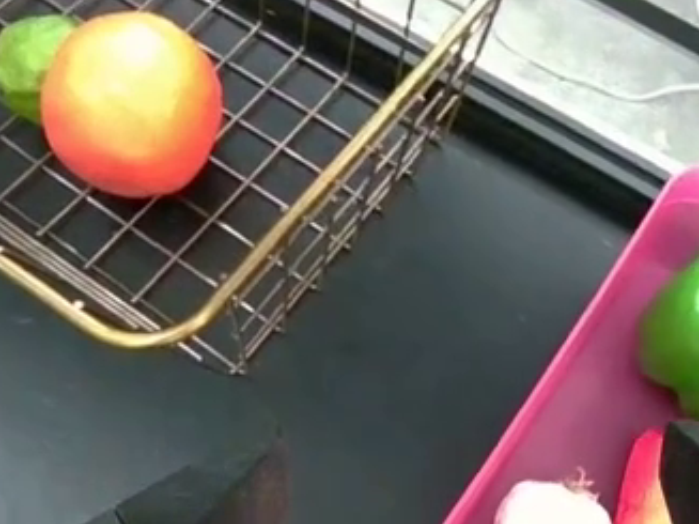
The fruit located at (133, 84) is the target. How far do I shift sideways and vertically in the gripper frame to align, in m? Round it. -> 0.13 m left, then 0.05 m up
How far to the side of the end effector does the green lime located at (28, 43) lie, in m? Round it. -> 0.19 m left
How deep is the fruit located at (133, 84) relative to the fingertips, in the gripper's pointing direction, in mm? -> about 195 mm
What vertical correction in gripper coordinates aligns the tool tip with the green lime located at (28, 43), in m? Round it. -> 0.07 m up
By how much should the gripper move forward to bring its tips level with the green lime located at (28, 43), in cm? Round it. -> about 23 cm
